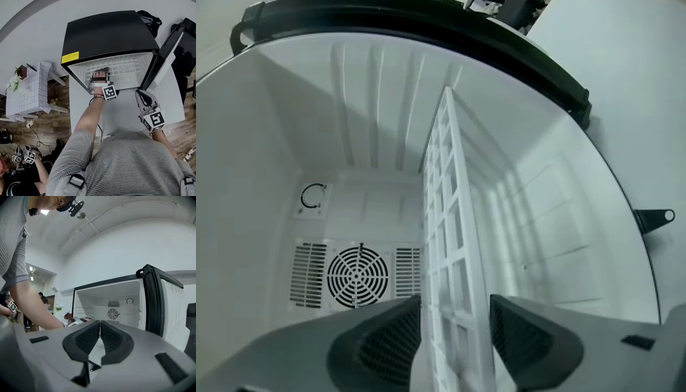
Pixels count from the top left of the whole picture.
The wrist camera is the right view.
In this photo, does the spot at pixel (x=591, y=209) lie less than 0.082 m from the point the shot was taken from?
No.
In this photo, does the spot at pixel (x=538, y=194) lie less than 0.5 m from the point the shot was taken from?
Yes.
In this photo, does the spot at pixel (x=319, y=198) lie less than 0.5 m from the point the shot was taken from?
Yes.
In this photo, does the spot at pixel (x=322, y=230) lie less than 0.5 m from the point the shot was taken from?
Yes.
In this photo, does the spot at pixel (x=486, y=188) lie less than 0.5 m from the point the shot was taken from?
Yes.
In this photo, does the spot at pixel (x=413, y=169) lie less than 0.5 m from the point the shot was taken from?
Yes.
